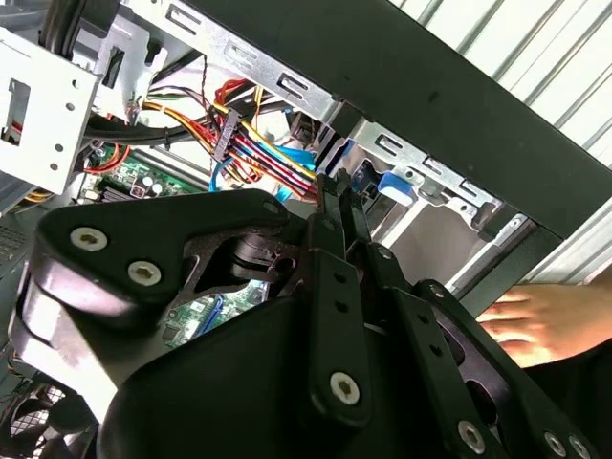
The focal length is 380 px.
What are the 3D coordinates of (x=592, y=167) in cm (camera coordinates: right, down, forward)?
(12.5, -2.6, 16.3)

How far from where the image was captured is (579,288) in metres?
0.435

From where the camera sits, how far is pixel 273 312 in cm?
8.5

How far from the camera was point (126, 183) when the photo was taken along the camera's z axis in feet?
1.063

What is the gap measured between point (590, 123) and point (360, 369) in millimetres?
381

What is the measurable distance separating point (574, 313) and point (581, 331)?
0.021 metres

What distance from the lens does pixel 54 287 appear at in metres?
0.067

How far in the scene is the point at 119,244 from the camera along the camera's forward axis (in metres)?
0.073

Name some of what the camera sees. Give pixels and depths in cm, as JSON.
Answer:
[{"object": "open computer case", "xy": [430, 86], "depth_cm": 14.2}, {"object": "ribbed table", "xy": [564, 86], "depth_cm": 31.8}]

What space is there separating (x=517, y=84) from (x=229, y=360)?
0.345 metres

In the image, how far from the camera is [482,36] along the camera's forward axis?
11.58 inches

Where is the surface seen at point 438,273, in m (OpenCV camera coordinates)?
(0.083, 0.029, 0.234)

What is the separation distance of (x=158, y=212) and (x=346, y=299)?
1.88 inches

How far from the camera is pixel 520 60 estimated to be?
306 millimetres

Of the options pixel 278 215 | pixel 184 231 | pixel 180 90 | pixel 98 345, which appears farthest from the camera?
pixel 180 90

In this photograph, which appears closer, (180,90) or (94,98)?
(94,98)

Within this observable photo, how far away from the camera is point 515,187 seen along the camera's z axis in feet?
0.548

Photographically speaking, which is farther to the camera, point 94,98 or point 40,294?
point 94,98
